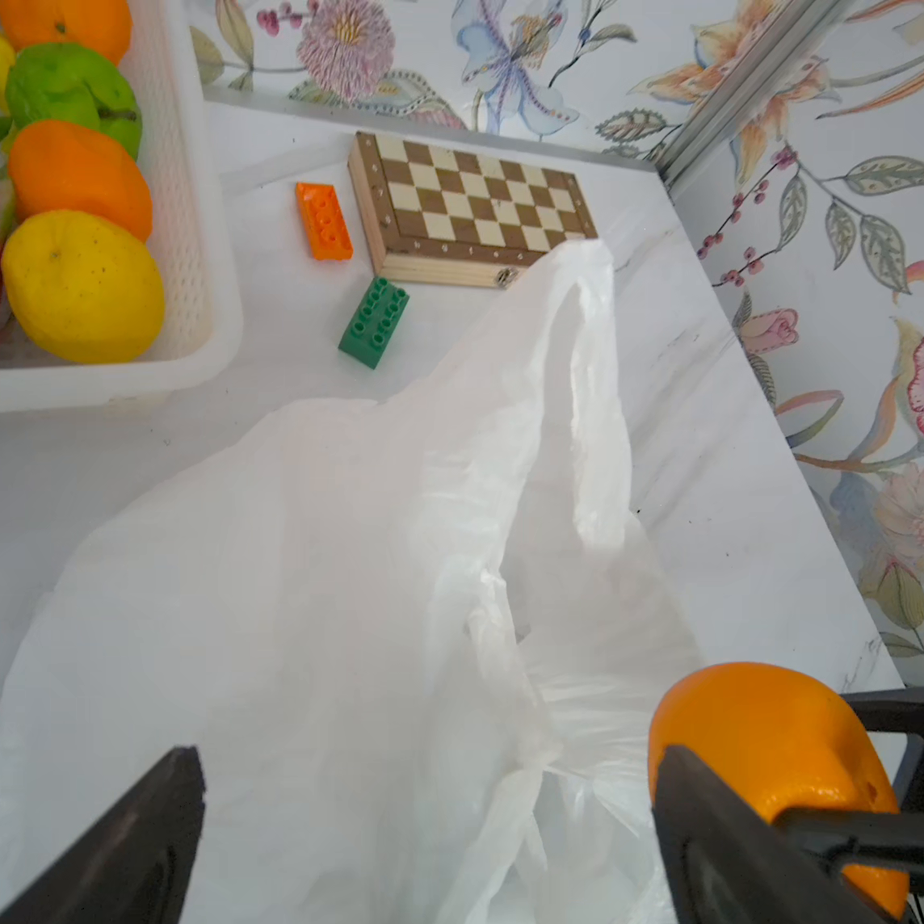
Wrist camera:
If a torch held at the camera lights two identical objects, which ends up lit more strongly, the green brick near (371, 328) or the orange near (764, 721)?
1) the orange
2) the green brick
1) the orange
If I tell a helper to swap the green brick near (371, 328) with the orange near (764, 721), in which direction would they carry the orange near (764, 721) across the image, right or left?
1) right
2) left
2) left
Making a two-panel strip of the orange near (764, 721) and the green brick near (371, 328) arranged as they are in the photo, which panel goes on the right, the green brick near (371, 328) or the orange near (764, 721)?
1) the orange
2) the green brick
1) the orange
